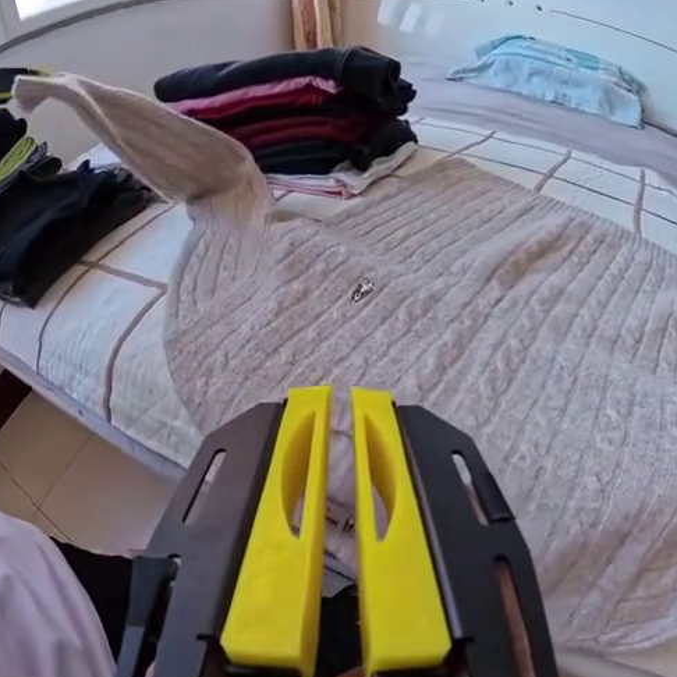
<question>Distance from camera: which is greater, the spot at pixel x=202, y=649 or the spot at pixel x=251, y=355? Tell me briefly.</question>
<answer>The spot at pixel x=251, y=355 is the farther one.</answer>
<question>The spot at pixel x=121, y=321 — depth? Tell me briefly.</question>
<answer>The spot at pixel x=121, y=321 sits about 43.6cm away.</answer>
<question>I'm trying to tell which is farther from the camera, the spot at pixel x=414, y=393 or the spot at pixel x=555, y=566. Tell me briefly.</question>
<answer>The spot at pixel x=414, y=393, I'd say.</answer>
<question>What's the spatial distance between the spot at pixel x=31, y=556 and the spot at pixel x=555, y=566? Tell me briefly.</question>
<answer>Around 41.6cm.</answer>
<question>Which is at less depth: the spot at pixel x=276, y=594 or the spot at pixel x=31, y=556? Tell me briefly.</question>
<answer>Looks like the spot at pixel x=276, y=594.</answer>
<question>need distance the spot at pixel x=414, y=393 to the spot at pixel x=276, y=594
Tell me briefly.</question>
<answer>approx 25.9cm</answer>
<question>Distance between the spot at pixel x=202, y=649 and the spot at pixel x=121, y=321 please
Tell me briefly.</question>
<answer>About 46.1cm apart.</answer>
